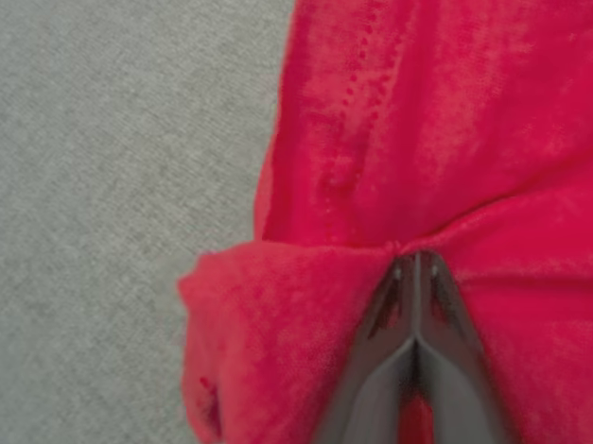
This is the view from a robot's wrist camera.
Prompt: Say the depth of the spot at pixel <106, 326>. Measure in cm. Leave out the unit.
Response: 13.6

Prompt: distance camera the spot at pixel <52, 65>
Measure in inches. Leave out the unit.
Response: 7.8

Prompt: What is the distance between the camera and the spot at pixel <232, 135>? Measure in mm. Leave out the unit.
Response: 145

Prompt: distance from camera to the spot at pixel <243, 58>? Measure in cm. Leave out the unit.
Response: 15.8

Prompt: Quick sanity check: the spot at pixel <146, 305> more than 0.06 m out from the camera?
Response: Yes.

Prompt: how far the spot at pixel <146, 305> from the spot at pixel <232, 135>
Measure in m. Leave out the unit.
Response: 0.053

